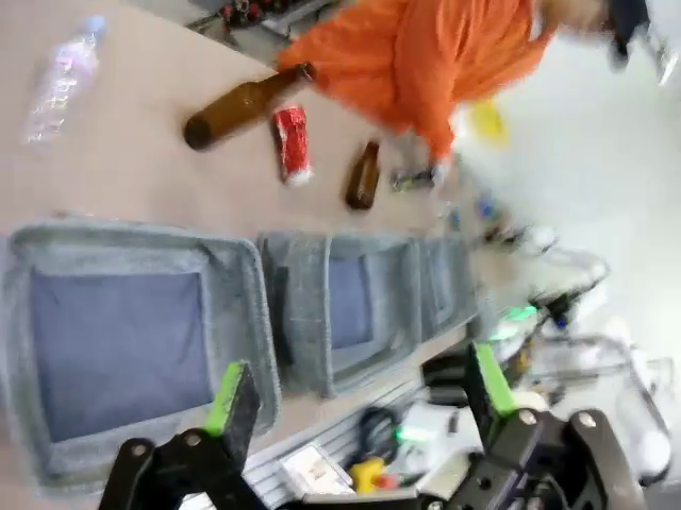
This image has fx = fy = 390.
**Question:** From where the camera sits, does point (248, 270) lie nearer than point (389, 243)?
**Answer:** Yep

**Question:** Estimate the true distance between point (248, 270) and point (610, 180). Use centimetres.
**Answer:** Approx. 335.8 centimeters

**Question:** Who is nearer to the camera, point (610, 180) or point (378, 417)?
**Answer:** Point (378, 417)

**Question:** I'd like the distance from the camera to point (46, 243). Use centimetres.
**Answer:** Approx. 28.1 centimeters

